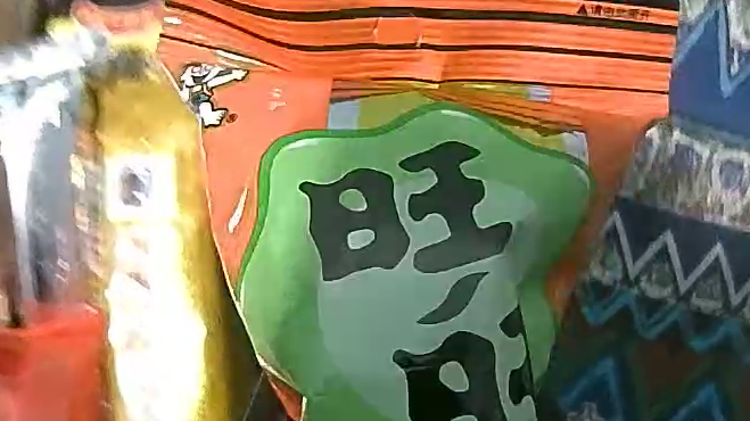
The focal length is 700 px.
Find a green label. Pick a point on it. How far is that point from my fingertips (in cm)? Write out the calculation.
Where the fingertips would meet: at (409, 407), depth ≈ 12.9 cm
Green label: at (404, 246), depth ≈ 8.5 cm
Forward = object depth - fingertip depth = 8.5 - 12.9 = -4.4 cm
Right of the fingertips ≈ -0.1 cm
Down from the fingertips ≈ -3.3 cm
Total distance = sqrt(forward^2 + right^2 + down^2) = sqrt((-4.4)^2 + (-0.1)^2 + (-3.3)^2) = 5.5 cm
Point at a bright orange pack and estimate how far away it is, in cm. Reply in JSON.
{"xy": [417, 149], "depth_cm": 8.9}
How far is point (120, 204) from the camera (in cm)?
17.1
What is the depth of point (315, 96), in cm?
9.4
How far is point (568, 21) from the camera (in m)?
0.098
